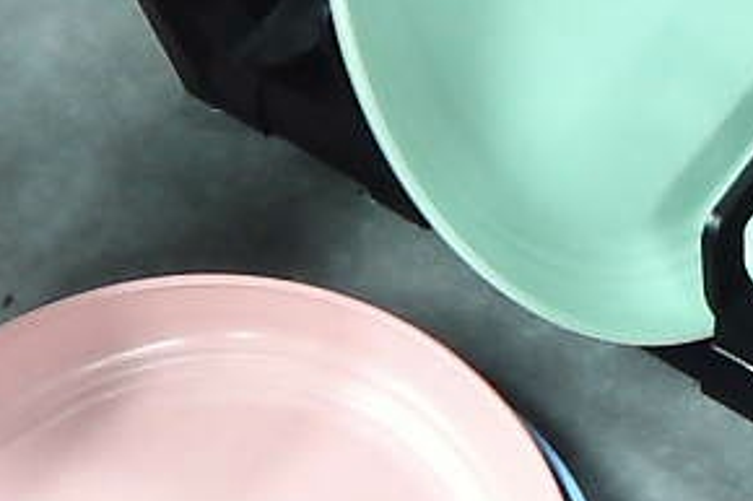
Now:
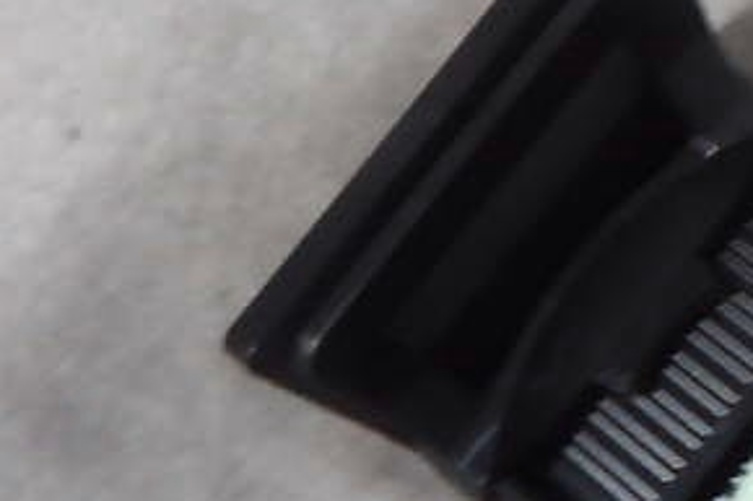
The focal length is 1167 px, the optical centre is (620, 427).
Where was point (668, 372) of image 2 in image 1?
hidden
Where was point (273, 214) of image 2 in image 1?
out of view
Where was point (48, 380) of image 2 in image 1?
out of view
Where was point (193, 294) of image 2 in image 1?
[43, 27]
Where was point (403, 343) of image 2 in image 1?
out of view
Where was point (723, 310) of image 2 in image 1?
out of view
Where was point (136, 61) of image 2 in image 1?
out of view
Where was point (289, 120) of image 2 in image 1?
out of view
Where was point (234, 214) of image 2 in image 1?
out of view
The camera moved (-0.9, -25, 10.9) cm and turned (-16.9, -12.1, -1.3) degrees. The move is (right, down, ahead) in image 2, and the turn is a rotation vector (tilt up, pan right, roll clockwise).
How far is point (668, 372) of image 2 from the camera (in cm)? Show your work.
Same point in image 1: hidden, so can't triangulate
Estimated depth ≈ 25.6 cm
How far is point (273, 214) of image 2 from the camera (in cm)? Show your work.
Same point in image 1: out of view, so can't triangulate
Estimated depth ≈ 30.8 cm
